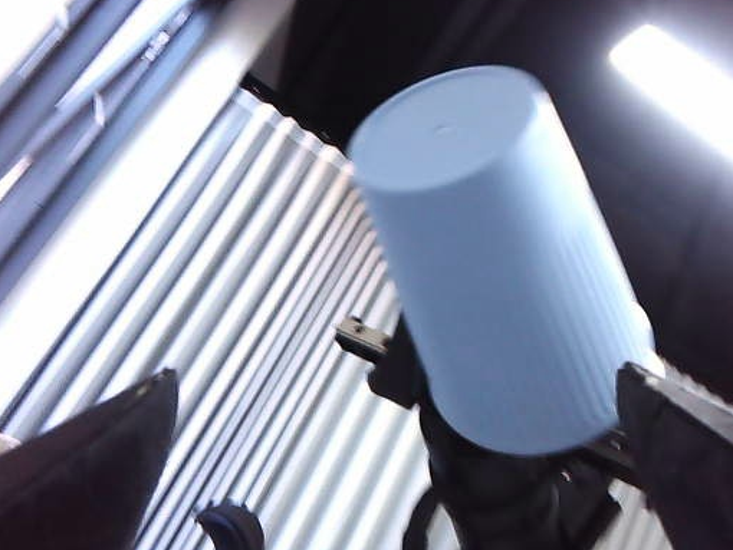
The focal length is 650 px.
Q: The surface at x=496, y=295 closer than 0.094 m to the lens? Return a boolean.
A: False
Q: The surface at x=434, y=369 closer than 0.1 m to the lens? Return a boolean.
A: False
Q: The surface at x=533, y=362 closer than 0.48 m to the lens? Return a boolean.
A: True
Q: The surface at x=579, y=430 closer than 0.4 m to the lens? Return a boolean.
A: True
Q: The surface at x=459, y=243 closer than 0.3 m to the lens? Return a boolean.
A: True
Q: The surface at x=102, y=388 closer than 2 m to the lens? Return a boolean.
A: False
